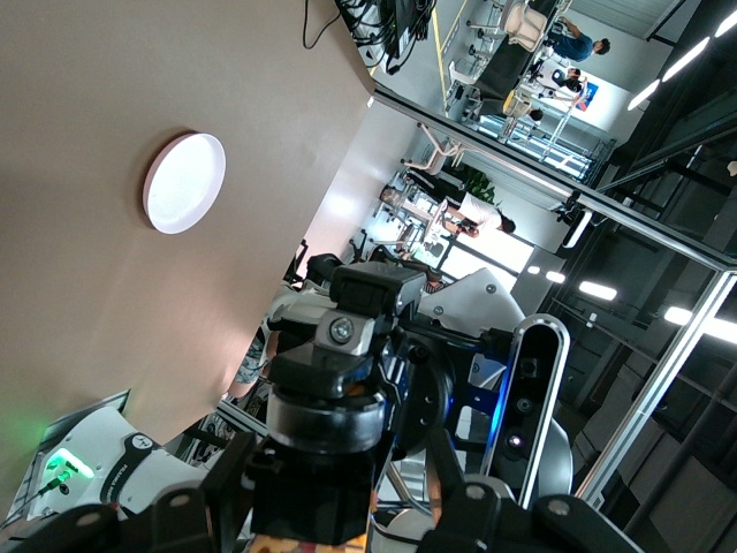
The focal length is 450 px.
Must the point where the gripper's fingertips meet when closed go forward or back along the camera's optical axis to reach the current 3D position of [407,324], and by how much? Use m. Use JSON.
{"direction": "forward", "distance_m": 0.055}

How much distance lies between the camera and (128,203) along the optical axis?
0.662 meters

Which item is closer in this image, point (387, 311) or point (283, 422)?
point (283, 422)

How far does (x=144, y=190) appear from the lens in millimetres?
675

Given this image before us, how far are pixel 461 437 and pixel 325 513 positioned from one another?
11.4cm

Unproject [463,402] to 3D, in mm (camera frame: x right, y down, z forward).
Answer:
(49, 65, 240)

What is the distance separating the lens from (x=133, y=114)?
1.934 feet

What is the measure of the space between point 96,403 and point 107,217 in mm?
409

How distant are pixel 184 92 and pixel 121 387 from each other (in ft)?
1.950

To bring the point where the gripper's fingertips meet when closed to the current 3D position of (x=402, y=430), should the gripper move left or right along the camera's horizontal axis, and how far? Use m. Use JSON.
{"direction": "right", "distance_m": 0.026}

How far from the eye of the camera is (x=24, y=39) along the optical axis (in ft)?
1.415

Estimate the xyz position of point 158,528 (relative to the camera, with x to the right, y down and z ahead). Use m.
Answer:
(-0.050, 0.057, 0.103)

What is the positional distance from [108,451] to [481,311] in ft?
2.606

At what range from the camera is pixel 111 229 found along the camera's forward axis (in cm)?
65.7

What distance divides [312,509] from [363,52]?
47.96 inches

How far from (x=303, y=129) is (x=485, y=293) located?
91.2 cm

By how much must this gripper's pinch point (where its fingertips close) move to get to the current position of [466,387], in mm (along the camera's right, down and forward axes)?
(61, -5, 76)

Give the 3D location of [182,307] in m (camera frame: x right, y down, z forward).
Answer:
(-0.409, 0.055, 0.960)

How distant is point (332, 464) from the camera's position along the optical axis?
14.9 cm

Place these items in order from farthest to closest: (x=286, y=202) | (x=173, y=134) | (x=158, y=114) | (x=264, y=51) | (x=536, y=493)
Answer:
(x=286, y=202), (x=264, y=51), (x=173, y=134), (x=158, y=114), (x=536, y=493)

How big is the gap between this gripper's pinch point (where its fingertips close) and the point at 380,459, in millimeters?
17

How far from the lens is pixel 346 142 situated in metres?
1.383

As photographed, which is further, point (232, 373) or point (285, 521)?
point (232, 373)

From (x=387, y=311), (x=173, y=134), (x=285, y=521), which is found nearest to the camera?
(x=285, y=521)

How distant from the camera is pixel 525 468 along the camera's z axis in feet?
0.689

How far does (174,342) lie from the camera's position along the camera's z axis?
1.003 m

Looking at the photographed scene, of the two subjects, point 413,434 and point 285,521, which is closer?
point 285,521
